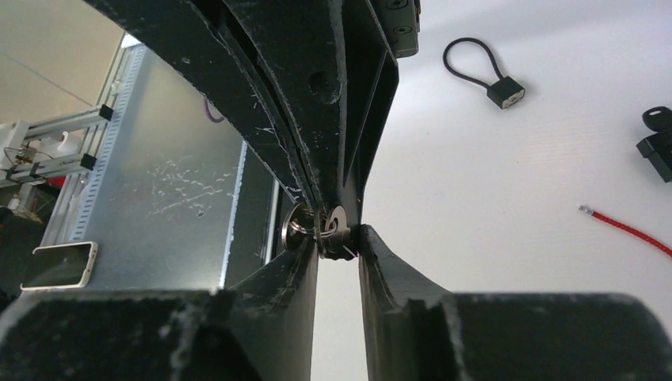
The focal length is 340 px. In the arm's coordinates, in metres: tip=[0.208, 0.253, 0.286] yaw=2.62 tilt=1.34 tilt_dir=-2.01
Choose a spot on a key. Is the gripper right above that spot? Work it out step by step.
Key: at (336, 226)
Spot straight below the gripper: (424, 304)
Error right in the image ≈ 0.009 m (measured in the arm's xy plane; from this camera angle, the point appears left of the landing spot)
Error up in the image ≈ -0.006 m (measured in the arm's xy plane; from this camera angle, the point appears above the landing spot)
Image right, in the arm's axes = (cos(yaw), sin(yaw)) = (cos(2.62), sin(2.62)) = (-0.867, 0.498)
Image up, in the arm's axes = (-sin(yaw), cos(yaw)) = (-0.498, -0.867)
Move = error right * image right + error up * image up = 0.009 * (-0.867, 0.498) + (-0.006) * (-0.498, -0.867) = (-0.005, 0.010) m
Target = tip + move = (0.208, 0.253) + (-0.005, 0.010) = (0.203, 0.263) m
Distance to move = sqrt((-0.005)^2 + 0.010^2) = 0.011 m
Lined up (within 0.02 m)? 0.011 < 0.02, so yes
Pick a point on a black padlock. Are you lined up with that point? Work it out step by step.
Black padlock: at (504, 90)
Spot straight below the gripper: (424, 304)
Error right in the image ≈ 0.130 m
Error up in the image ≈ 0.248 m
Image right, in the arm's axes = (cos(yaw), sin(yaw)) = (cos(2.62), sin(2.62)) = (-0.867, 0.498)
Image up, in the arm's axes = (-sin(yaw), cos(yaw)) = (-0.498, -0.867)
Move = error right * image right + error up * image up = 0.130 * (-0.867, 0.498) + 0.248 * (-0.498, -0.867) = (-0.236, -0.150) m
Target = tip + move = (0.208, 0.253) + (-0.236, -0.150) = (-0.028, 0.103) m
Distance to move = sqrt((-0.236)^2 + (-0.150)^2) = 0.280 m
Lined up (within 0.02 m)? 0.280 >= 0.02, so no
